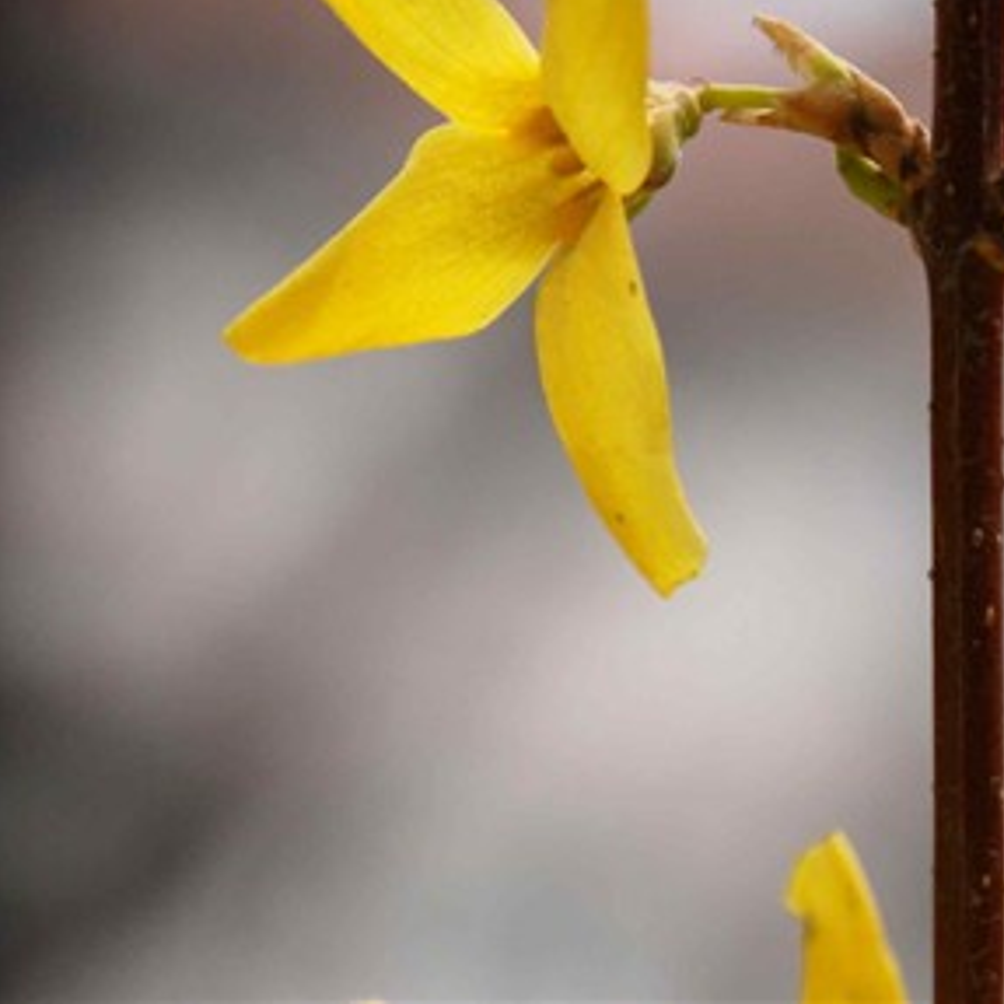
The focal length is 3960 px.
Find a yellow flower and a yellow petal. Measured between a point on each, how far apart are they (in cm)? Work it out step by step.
Yellow flower: pixel (491, 183), depth ≈ 15.8 cm
Yellow petal: pixel (617, 397), depth ≈ 15.0 cm
Gap in the image plane ≈ 1.0 cm
Depth gap = 15.8 - 15.0 = 0.8 cm
Straight-line distance = √(gap in the image plane² + depth gap²) = √(1.0² + 0.8²) = 1.3 cm
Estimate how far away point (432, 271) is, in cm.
15.7
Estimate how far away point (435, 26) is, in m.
0.157
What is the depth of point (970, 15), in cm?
14.4
